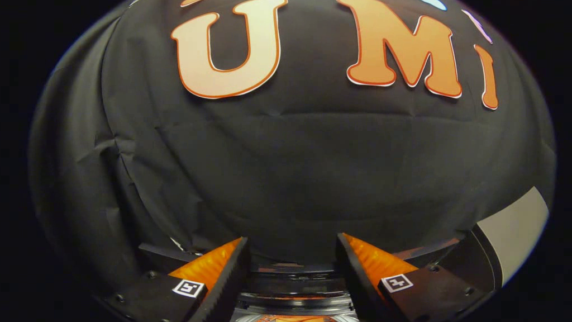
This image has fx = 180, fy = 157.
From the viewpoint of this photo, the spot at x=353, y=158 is 43 cm away.
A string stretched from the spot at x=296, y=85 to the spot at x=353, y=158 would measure 24 cm.
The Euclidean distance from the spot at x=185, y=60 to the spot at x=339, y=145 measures 47 cm.
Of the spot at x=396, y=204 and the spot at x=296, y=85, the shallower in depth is the spot at x=296, y=85.
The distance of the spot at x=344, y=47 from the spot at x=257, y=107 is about 25 cm.
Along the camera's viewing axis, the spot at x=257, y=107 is 40 cm out.
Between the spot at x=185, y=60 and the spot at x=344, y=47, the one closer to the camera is the spot at x=344, y=47.
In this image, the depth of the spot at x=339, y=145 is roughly 42 cm.
